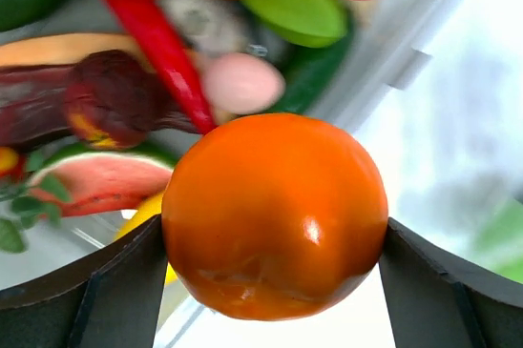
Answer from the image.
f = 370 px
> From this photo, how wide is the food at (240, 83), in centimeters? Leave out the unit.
5.8
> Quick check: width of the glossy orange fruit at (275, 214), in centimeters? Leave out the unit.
7.7
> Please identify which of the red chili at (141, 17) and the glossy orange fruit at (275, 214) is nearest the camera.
glossy orange fruit
